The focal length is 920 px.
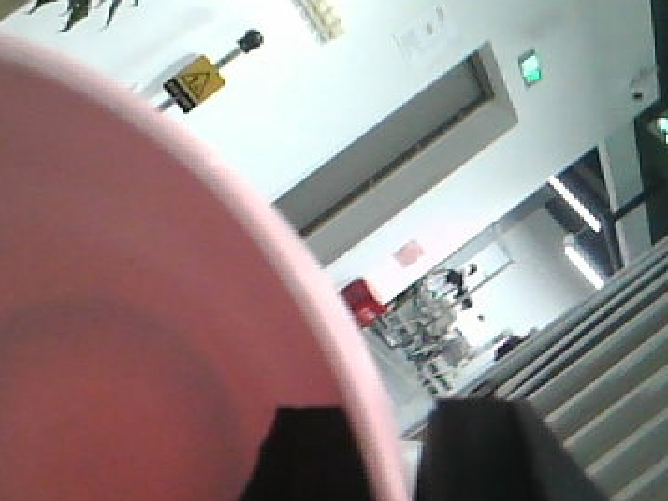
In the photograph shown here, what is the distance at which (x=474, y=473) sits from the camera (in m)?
0.101

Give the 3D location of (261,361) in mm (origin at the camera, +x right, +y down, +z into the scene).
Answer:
(-11, 17, 145)

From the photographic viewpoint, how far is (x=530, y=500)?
95 mm

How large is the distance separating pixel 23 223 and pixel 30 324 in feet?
0.066

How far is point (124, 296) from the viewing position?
0.500ft

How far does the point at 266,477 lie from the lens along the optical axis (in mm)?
99

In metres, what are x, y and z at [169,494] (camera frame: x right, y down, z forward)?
(-0.027, 0.040, 0.157)

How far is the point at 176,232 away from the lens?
0.139m

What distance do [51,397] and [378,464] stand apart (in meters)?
0.082

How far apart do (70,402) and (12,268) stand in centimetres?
2.5

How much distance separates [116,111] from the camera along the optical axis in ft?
0.371

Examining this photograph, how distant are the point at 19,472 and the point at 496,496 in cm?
9.4

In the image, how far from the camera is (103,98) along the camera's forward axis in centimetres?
11.2

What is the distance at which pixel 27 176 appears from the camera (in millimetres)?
138

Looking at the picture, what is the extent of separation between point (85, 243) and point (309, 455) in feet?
0.209

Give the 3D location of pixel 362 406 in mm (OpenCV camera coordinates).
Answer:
(3, 16, 98)

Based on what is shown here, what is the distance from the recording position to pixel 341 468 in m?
0.100
